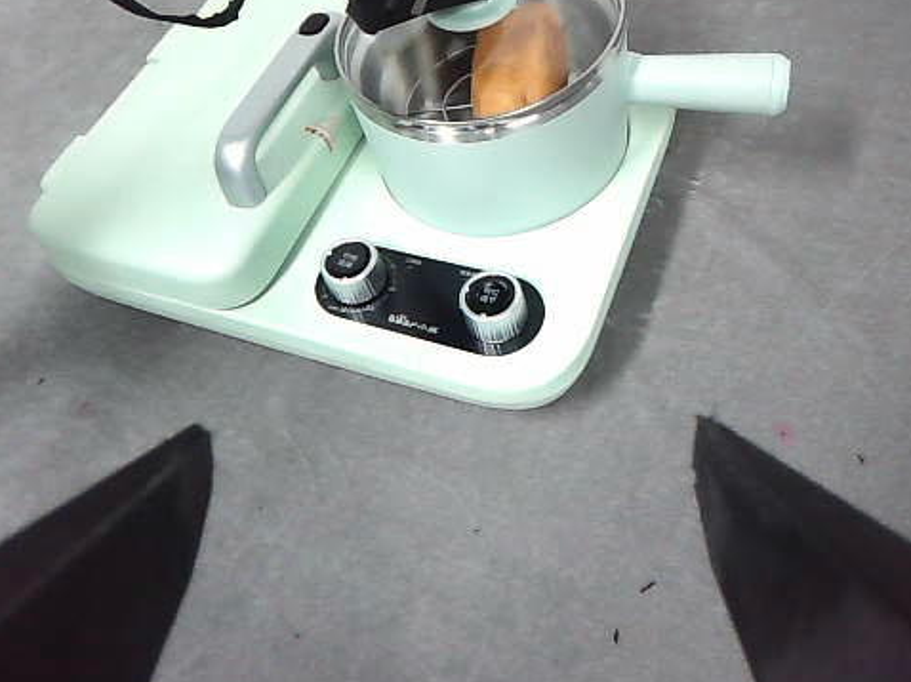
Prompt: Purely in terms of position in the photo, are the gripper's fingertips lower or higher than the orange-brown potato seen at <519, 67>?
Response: lower

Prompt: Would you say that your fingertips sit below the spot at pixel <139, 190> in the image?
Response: yes

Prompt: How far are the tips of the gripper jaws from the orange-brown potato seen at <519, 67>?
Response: 356 millimetres

